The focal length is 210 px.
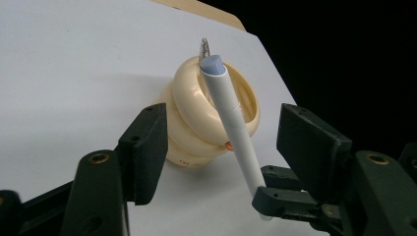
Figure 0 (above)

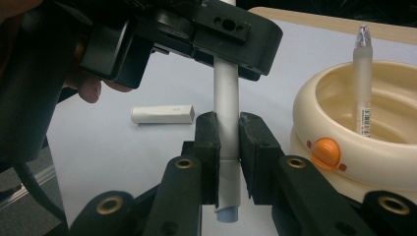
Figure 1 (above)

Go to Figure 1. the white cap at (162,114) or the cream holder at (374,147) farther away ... the white cap
